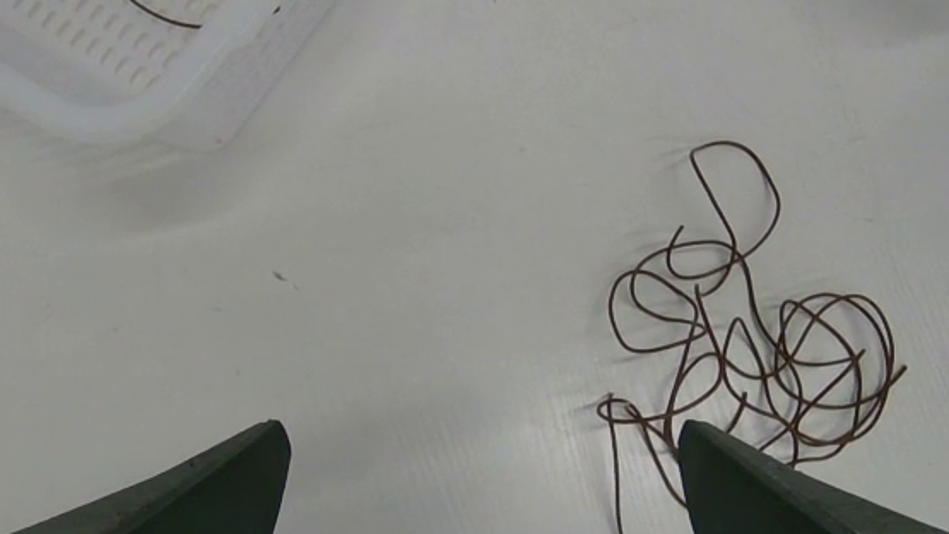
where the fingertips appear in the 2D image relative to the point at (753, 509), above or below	above
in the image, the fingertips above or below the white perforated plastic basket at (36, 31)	below
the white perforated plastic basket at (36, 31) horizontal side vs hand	left
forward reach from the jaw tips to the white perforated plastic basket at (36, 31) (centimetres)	27.3
